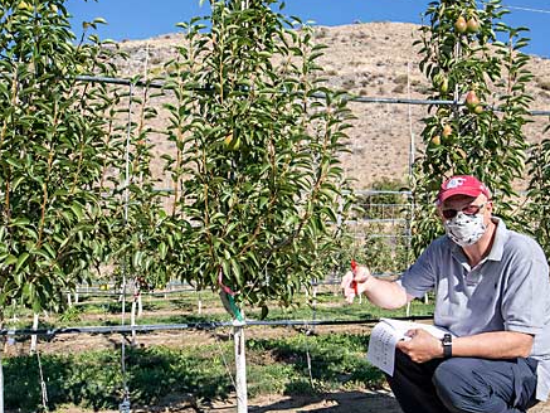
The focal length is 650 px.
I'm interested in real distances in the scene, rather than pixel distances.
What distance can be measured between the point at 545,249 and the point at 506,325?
1.96 meters

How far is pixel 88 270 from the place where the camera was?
13.6 feet

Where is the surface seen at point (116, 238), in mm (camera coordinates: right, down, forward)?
(-1028, 206, 4169)

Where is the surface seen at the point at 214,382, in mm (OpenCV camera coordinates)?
(-616, 1772, 6574)

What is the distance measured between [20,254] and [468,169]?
351 cm

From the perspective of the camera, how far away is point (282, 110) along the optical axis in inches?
174

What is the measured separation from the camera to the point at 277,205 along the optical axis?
435 centimetres

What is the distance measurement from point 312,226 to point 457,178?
969 mm

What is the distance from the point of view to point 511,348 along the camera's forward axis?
12.9 ft

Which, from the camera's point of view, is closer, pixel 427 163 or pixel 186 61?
pixel 186 61

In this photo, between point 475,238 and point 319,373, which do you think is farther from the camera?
point 319,373

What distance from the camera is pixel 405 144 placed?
39.7 metres

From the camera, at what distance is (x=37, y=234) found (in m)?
3.79

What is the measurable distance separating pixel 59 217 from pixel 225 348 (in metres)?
5.68

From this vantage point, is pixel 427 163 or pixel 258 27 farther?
pixel 427 163

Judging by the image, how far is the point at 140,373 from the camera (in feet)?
23.0

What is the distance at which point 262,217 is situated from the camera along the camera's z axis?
14.2ft

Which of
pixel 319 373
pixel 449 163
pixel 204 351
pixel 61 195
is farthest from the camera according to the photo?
pixel 204 351

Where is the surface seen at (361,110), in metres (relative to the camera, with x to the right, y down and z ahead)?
(6.41, -7.18, 48.37)

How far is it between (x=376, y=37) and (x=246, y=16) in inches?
2539

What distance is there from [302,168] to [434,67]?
1.77 m

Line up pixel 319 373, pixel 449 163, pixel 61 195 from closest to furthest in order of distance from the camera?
pixel 61 195 < pixel 449 163 < pixel 319 373

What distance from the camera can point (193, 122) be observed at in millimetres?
4266
